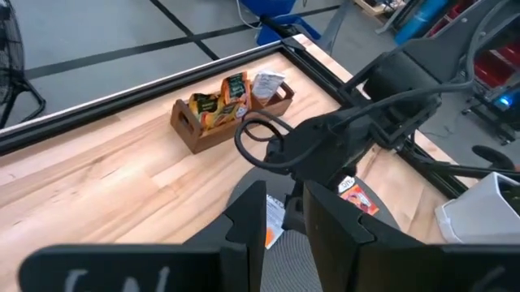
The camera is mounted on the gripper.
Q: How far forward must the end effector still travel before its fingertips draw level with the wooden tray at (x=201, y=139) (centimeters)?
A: About 31.1 centimeters
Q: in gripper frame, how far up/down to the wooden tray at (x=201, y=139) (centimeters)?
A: Down by 7.6 centimeters
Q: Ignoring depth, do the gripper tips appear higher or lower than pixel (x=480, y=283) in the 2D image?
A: Higher
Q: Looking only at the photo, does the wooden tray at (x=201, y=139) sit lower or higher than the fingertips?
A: Higher
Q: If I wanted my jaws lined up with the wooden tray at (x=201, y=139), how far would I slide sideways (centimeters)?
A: Left by 11.1 centimeters
